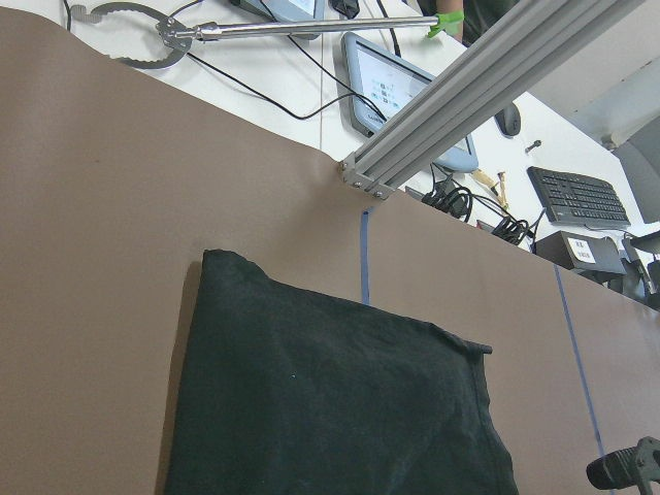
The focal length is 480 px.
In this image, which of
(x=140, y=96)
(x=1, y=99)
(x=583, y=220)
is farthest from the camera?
(x=583, y=220)

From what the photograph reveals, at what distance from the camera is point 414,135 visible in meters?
0.491

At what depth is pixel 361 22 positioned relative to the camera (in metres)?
0.862

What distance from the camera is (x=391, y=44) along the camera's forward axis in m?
0.990

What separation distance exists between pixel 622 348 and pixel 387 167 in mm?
564

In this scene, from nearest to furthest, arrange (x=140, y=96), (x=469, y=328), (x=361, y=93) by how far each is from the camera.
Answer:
(x=140, y=96)
(x=469, y=328)
(x=361, y=93)

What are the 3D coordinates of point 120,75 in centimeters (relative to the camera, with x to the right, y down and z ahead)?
(-19.4, -16.1, 44.1)

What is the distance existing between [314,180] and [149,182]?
0.183 meters

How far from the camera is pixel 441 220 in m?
0.646

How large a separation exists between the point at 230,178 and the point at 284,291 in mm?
122

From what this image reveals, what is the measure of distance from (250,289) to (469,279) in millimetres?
328

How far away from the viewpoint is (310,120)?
2.446ft

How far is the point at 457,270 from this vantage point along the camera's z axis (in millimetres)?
620

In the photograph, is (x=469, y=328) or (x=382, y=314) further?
(x=469, y=328)

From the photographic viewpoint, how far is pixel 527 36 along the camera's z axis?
0.391 metres

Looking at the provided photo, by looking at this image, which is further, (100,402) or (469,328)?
(469,328)

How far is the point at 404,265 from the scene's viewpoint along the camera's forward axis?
56.4 cm

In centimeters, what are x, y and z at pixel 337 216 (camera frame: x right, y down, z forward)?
(0.8, -3.8, 53.2)

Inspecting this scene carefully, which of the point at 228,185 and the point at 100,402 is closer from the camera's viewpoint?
the point at 100,402

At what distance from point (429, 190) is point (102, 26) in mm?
540

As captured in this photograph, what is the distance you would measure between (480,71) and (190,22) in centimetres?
45.1

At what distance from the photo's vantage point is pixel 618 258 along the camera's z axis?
1028mm

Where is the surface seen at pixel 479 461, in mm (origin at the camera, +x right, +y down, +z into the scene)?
(152, 216, 490)
